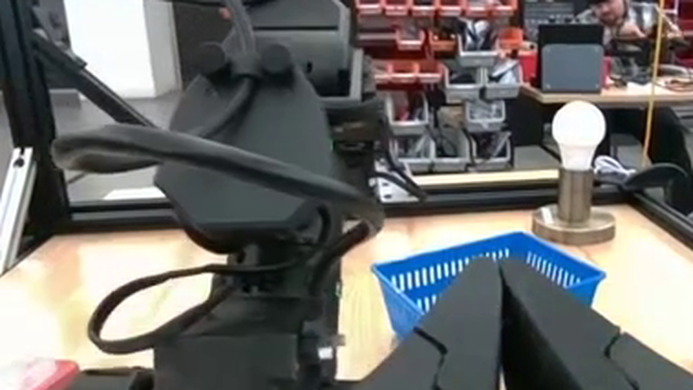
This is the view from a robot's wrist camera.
range offset pixel x=624, y=319 behind pixel x=443, y=325: 0.390 m.
which farther pixel x=150, y=59 or pixel x=646, y=209: Pixel x=150, y=59.
pixel x=692, y=86 depth: 2.186 m.
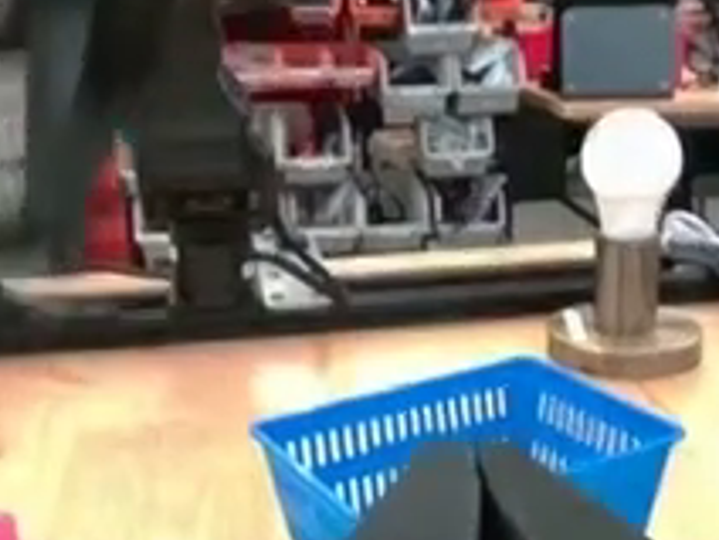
range offset pixel x=201, y=256 behind pixel x=557, y=378: 0.224 m.
which farther pixel x=367, y=422 or pixel x=211, y=443: Pixel x=211, y=443.
pixel x=171, y=392 depth: 0.645 m.
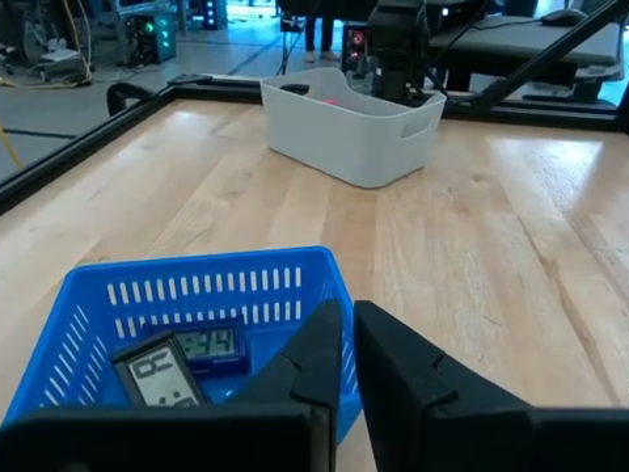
range offset pixel x=505, y=295 behind pixel x=79, y=321: 0.100 m.
which farther pixel x=157, y=418 or pixel x=536, y=256: Pixel x=536, y=256.
pixel x=57, y=274 depth: 0.326 m.
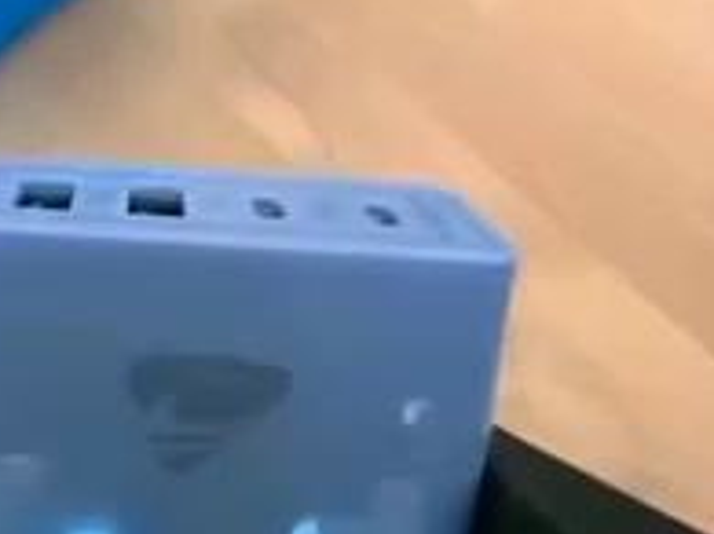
range offset pixel x=602, y=170 behind pixel x=316, y=513: 0.276 m.
which farther pixel x=638, y=221 or pixel x=422, y=469: Pixel x=638, y=221.
pixel x=510, y=480 depth: 0.094 m.
